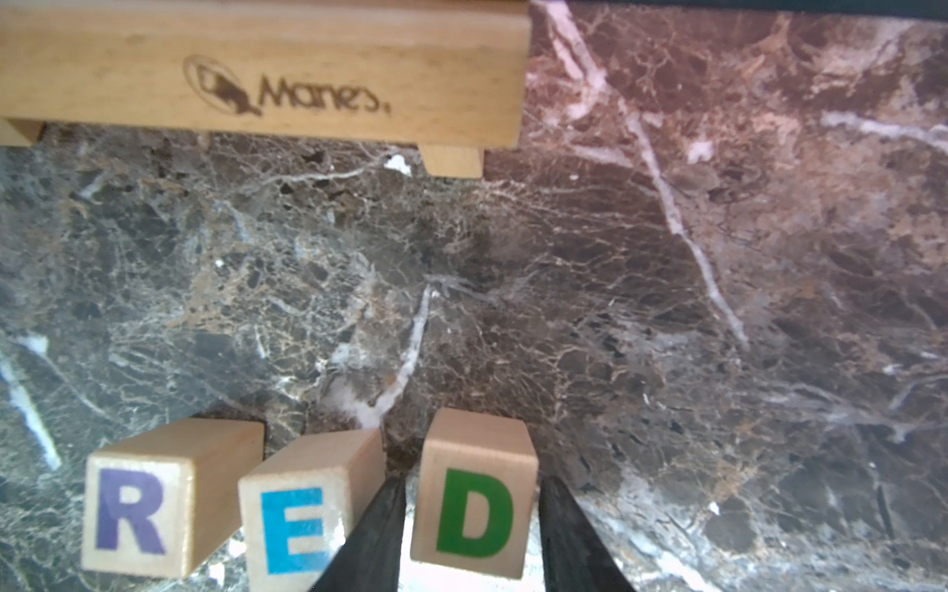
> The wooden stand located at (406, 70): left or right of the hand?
Left!
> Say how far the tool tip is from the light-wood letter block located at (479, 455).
I estimate 17 mm.
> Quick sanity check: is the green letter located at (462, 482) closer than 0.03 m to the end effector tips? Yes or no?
yes
